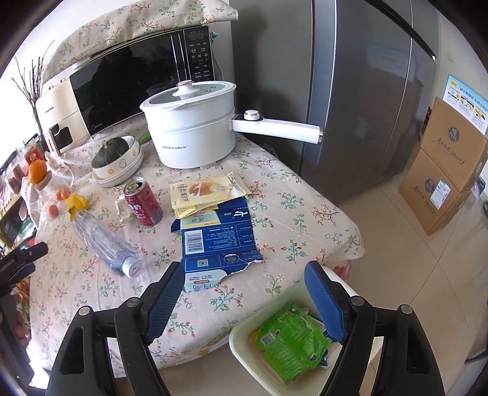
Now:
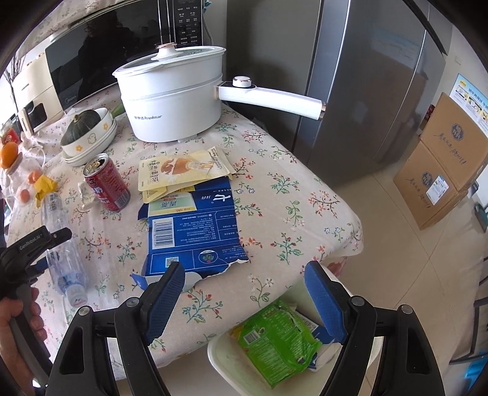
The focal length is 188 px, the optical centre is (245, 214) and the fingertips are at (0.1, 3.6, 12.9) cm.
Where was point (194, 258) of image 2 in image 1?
[220, 259]
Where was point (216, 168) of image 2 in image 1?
[234, 190]
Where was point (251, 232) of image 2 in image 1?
[265, 239]
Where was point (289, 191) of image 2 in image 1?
[295, 206]
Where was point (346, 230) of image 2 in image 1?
[344, 235]
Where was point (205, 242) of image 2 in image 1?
[229, 248]
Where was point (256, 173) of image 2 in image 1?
[268, 193]
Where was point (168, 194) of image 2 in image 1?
[197, 211]
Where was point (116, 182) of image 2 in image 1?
[152, 201]
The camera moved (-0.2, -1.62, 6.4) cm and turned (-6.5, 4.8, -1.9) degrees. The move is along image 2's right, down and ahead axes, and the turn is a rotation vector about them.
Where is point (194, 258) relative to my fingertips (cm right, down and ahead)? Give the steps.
Match in image 1: (220, 259)
Lens distortion: small
Without the rotation = (220, 259) rotated by (6.5, -4.8, 1.9) degrees = (203, 236)
Parallax in y = 236 - 258 = -22 px
Pixels from centre = 236 - 214 = 22 px
Depth = (focal length × move down - pixels from centre × move ahead) / parallax = (188 × (-1.62) - 22 × 6.4) / (-22) = (-304.56 - 140.8) / (-22) = -445.36 / (-22) = 20.2 cm
Right of the camera ≈ -5.7 cm
Down from the camera ≈ 4.9 cm
From the fingertips = (right, down, depth) - fingertips = (-5.7, 4.9, 20.2) - (0.1, 3.6, 12.9) = (-5.8, 1.3, 7.3) cm
Would closing now pinch that exact spot? no
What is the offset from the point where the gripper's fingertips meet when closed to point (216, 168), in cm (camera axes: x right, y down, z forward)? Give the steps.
Match in image 1: (234, 190)
Lens distortion: small
Without the rotation = (234, 190) rotated by (6.5, -4.8, 1.9) degrees = (219, 167)
Parallax in x = 219 - 216 = 3 px, too small to triangulate
Depth by eye ≈ 28.4 cm
Right of the camera ≈ -4.5 cm
Down from the camera ≈ -7.1 cm
From the fingertips = (right, down, depth) - fingertips = (-4.5, -7.1, 28.4) - (0.1, 3.6, 12.9) = (-4.6, -10.7, 15.5) cm
Would closing now pinch that exact spot? no
